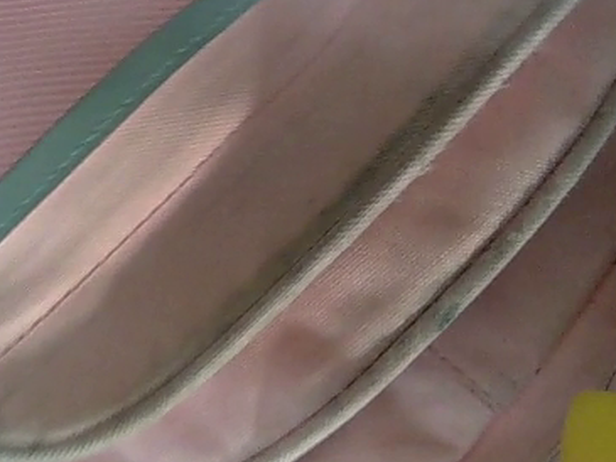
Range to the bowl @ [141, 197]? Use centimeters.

I don't see a bowl.

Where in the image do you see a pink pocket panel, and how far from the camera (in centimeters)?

[186, 117], 15.6 cm

